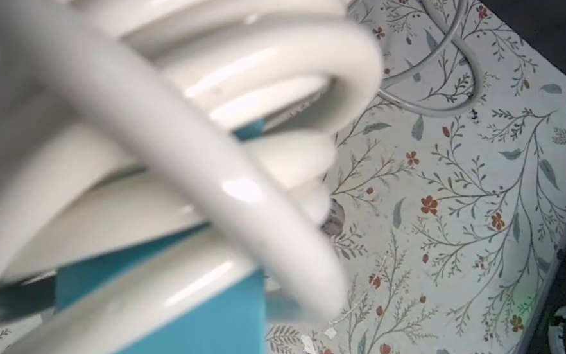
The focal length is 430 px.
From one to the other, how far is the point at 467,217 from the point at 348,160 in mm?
134

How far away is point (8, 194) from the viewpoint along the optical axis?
48 mm

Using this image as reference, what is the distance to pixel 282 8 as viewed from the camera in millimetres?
65

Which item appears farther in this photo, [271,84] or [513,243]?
[513,243]

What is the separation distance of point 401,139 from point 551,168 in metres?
0.181

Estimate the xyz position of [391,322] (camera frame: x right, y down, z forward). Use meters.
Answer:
(0.090, 0.124, 0.426)

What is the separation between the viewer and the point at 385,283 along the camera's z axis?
1.430ft

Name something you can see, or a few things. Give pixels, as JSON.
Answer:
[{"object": "cord", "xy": [158, 139]}]

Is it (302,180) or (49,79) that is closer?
(49,79)

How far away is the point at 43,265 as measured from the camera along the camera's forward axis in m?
0.054

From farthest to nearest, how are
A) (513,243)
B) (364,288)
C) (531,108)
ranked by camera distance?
(531,108) → (513,243) → (364,288)

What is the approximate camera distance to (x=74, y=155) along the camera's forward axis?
0.049 m

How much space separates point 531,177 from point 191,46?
0.560m

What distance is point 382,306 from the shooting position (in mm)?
427

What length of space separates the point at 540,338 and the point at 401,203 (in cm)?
17.1

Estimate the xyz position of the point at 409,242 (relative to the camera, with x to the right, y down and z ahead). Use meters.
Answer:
(0.111, 0.060, 0.460)

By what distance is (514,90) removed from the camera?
58.2 centimetres

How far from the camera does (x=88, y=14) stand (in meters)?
0.051
